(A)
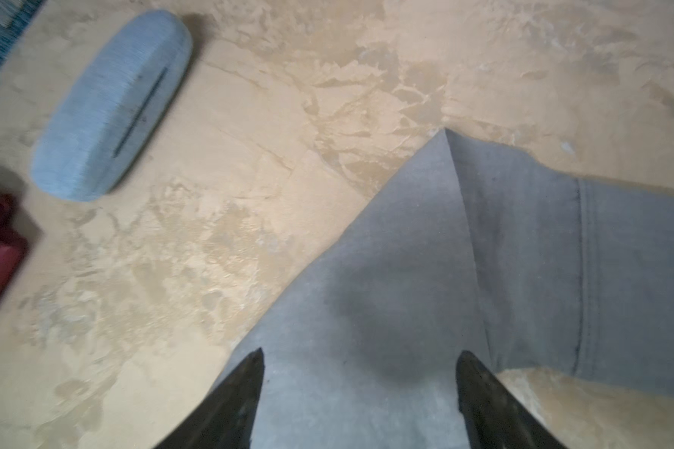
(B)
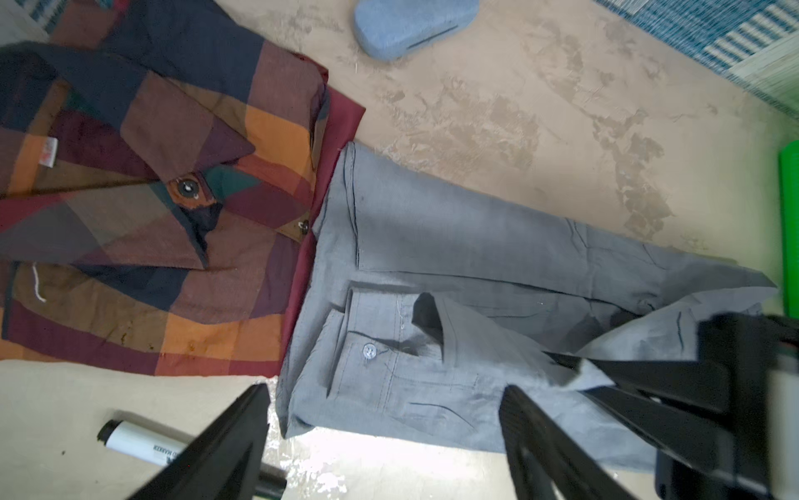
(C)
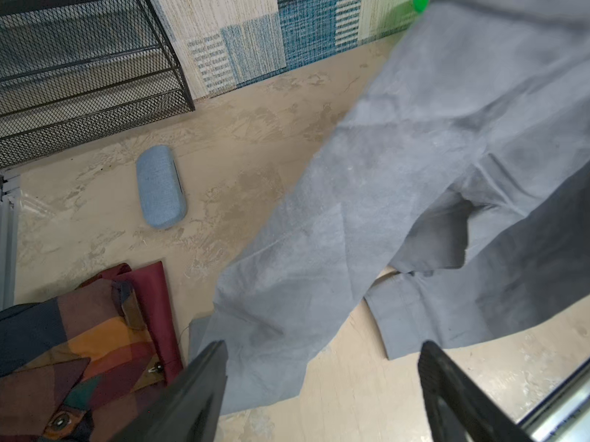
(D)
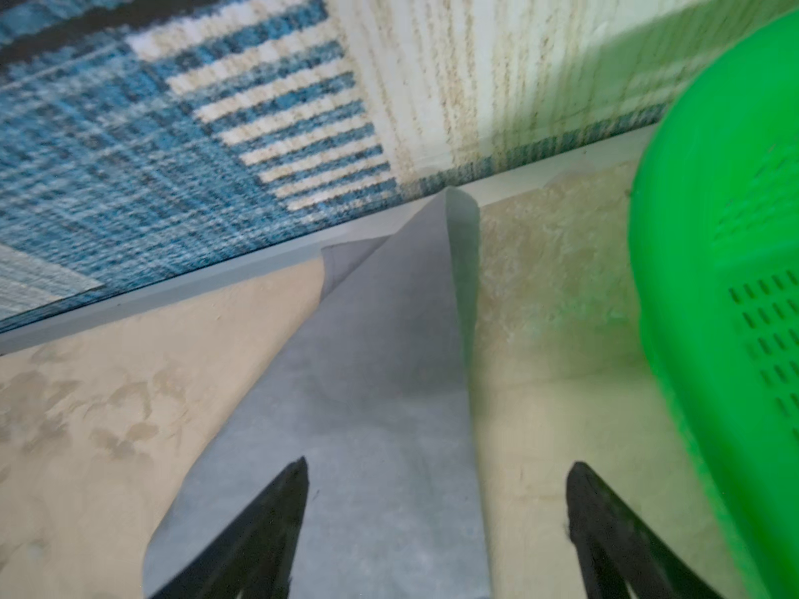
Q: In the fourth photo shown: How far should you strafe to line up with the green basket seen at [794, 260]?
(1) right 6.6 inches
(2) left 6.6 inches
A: 1
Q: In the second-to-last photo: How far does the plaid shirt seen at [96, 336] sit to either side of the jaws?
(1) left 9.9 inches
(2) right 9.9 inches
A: 1
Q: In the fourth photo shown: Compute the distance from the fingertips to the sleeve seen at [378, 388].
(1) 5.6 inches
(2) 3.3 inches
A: 2
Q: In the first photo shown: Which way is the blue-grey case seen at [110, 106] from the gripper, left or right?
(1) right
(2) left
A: 2
